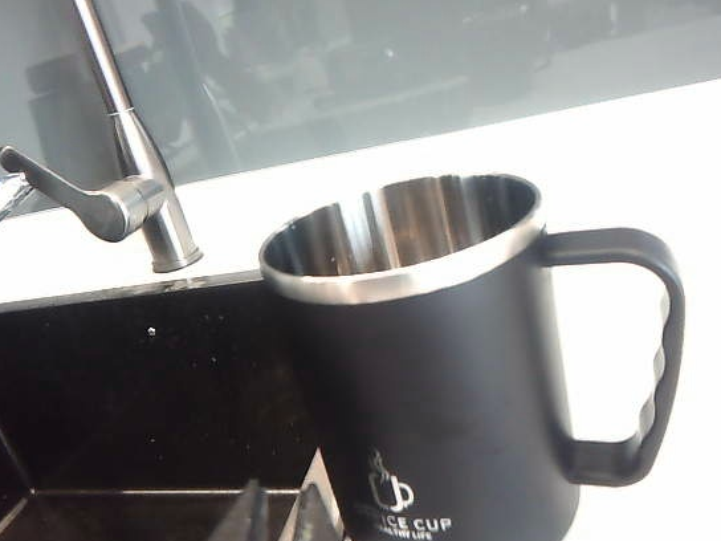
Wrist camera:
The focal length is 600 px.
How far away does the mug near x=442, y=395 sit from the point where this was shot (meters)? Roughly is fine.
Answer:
0.15
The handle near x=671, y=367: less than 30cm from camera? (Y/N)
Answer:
Y
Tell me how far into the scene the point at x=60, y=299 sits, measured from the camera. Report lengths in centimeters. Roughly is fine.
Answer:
51
